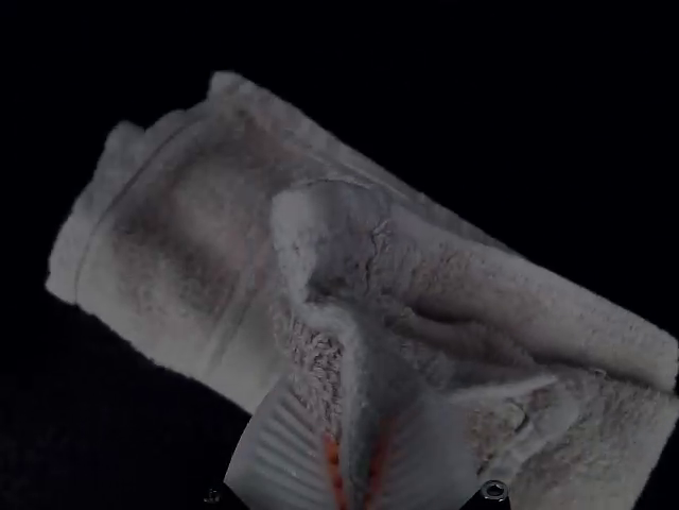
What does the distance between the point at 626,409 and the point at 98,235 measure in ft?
0.62

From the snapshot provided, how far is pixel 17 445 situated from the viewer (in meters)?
0.21

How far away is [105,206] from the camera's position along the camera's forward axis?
0.588 feet

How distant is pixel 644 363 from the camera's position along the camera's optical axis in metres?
0.18

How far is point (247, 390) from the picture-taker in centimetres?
18.2

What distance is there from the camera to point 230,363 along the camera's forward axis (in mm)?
183

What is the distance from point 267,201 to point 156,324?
0.06 meters

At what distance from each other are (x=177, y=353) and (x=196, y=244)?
0.119ft

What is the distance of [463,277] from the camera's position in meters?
0.18

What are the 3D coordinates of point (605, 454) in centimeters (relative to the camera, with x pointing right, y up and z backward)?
(9.0, -6.6, -17.6)

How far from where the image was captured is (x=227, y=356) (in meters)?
0.18

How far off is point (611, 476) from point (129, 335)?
0.576 ft

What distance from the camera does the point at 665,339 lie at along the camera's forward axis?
17.8 centimetres

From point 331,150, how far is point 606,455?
14.9cm

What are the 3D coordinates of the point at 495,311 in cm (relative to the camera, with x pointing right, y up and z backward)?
(4.6, -1.4, -17.8)

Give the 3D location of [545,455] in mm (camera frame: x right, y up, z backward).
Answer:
(65, -62, -174)

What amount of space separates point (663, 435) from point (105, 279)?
0.671 feet

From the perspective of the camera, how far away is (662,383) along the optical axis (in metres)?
0.18
